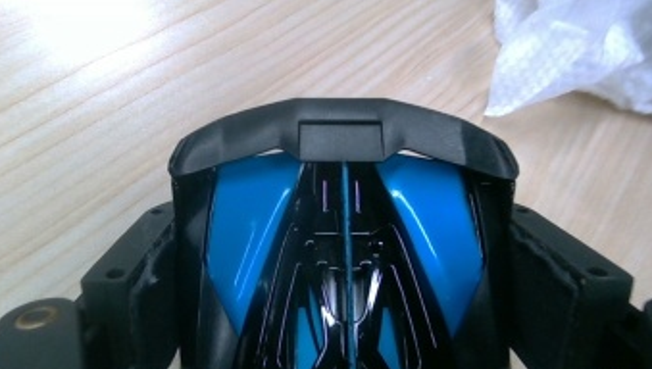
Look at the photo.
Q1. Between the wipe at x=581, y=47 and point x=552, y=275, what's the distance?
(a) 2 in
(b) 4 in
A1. b

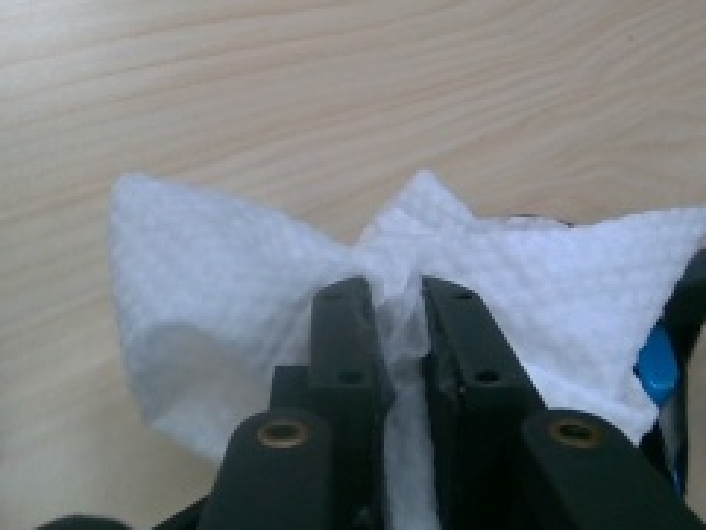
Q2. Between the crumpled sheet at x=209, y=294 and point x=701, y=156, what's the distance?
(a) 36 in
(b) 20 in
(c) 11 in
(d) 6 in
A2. c

